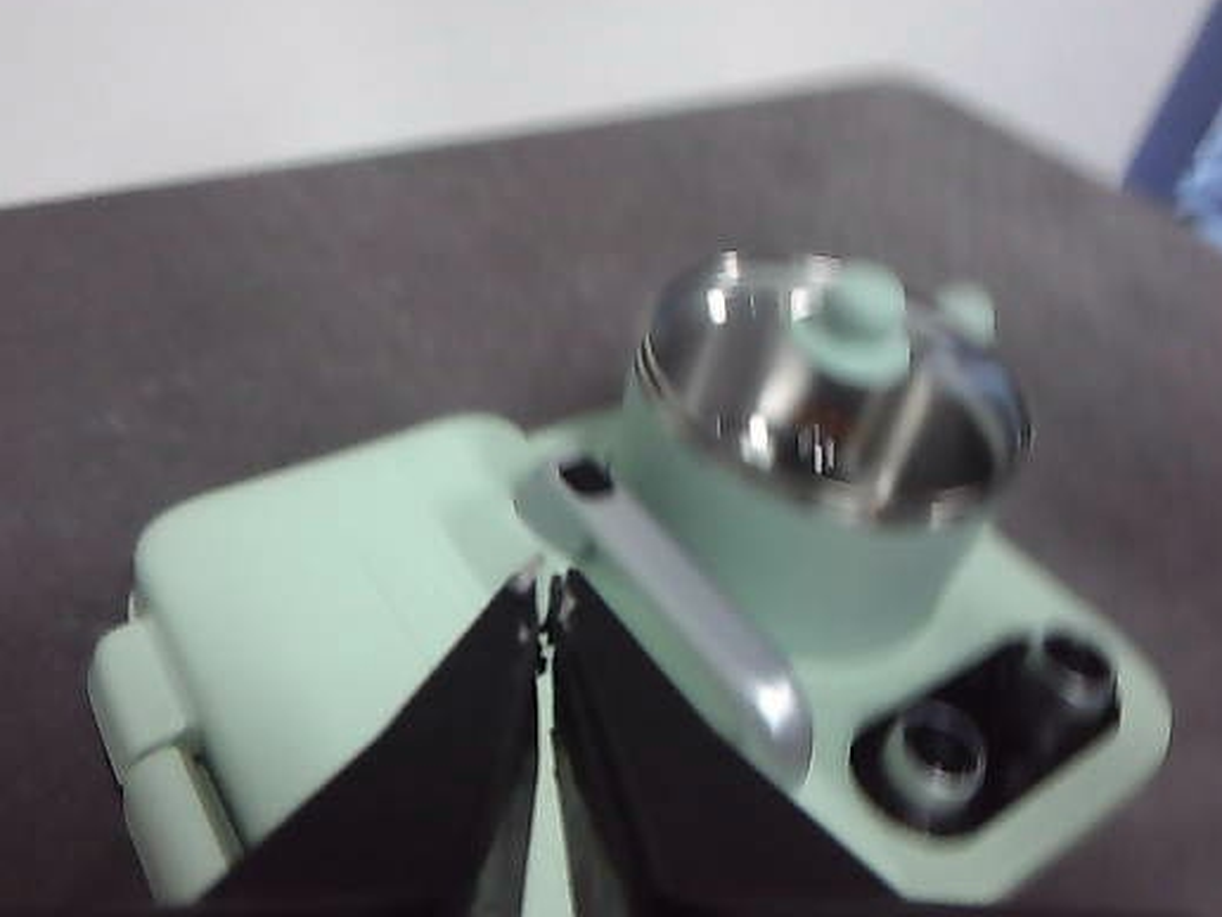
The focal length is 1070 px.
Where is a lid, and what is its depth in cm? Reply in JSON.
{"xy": [761, 385], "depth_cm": 48.6}
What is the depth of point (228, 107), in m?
0.747
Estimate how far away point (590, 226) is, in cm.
78.2
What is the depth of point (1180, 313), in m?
0.803
